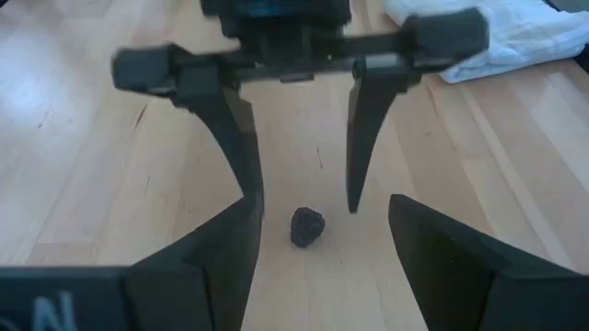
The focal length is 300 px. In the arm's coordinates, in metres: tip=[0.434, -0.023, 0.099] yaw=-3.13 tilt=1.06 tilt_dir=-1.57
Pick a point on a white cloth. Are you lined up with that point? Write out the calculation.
White cloth: pixel (538, 35)
Spot straight below the gripper: (307, 301)
Error right in the picture ≈ 0.237 m
Error up in the picture ≈ 0.241 m
Picture right, in the arm's axes = (cos(yaw), sin(yaw)) = (cos(-3.13), sin(-3.13)) = (-1.000, -0.012)
Picture up, in the arm's axes = (-sin(yaw), cos(yaw)) = (0.012, -1.000)
Move = error right × picture right + error up × picture up = 0.237 × (-1.000, -0.012) + 0.241 × (0.012, -1.000) = (-0.234, -0.244) m
Target = tip + move = (0.434, -0.023) + (-0.234, -0.244) = (0.200, -0.267) m
Distance to move = √((-0.234)² + (-0.244)²) = 0.338 m
Lined up (within 0.02 m)? 0.338 ≥ 0.02, so no
